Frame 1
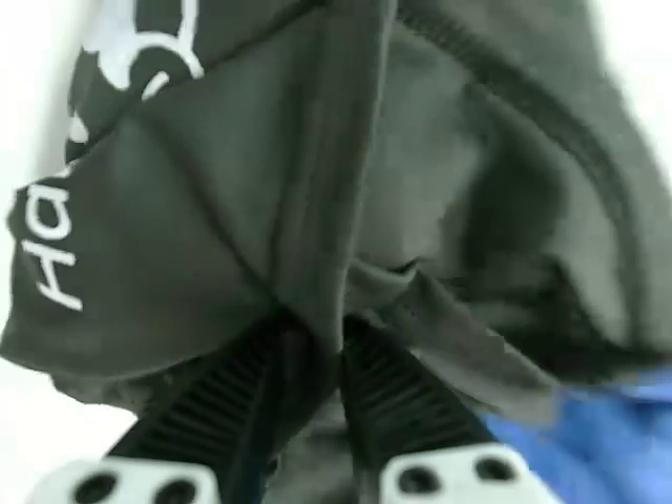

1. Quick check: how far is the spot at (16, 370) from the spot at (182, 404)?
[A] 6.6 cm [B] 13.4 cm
[B] 13.4 cm
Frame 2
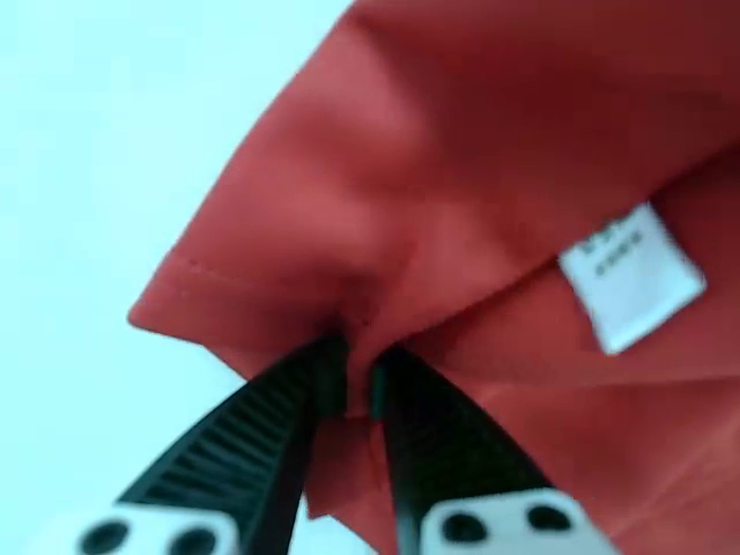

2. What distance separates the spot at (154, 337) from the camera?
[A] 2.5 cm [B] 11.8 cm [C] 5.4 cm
[B] 11.8 cm
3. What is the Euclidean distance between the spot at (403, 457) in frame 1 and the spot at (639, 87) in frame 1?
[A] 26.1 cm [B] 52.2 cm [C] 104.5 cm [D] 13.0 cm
[D] 13.0 cm
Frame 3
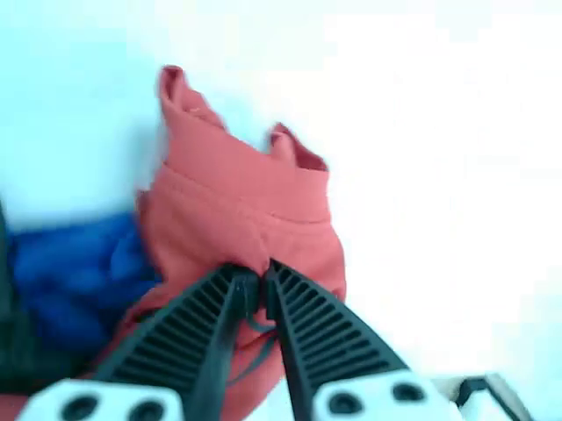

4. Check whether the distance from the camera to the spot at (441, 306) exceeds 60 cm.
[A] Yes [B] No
[B] No
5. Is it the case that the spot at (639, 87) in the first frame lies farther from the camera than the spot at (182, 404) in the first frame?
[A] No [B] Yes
[B] Yes
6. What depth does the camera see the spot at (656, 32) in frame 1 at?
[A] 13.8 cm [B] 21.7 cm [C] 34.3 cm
[A] 13.8 cm
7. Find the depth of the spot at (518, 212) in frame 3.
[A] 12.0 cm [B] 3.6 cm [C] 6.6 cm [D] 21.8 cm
[D] 21.8 cm
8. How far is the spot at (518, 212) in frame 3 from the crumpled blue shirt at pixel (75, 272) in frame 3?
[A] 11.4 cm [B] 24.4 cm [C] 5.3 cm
[B] 24.4 cm
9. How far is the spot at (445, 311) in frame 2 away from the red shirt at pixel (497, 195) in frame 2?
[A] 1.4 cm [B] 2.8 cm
[B] 2.8 cm
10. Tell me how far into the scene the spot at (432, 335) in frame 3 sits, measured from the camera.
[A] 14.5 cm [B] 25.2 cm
[B] 25.2 cm
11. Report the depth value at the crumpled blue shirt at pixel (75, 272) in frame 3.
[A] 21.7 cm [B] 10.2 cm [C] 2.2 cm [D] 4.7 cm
[A] 21.7 cm
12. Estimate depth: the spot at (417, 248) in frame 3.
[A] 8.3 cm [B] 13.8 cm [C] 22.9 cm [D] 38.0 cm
[C] 22.9 cm
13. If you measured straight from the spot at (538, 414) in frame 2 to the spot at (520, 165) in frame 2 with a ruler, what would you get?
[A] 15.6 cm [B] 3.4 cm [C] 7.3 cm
[C] 7.3 cm
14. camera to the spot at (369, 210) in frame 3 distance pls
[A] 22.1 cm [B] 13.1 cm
[A] 22.1 cm
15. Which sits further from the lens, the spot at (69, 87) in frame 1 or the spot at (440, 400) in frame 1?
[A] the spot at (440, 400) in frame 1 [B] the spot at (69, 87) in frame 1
[B] the spot at (69, 87) in frame 1
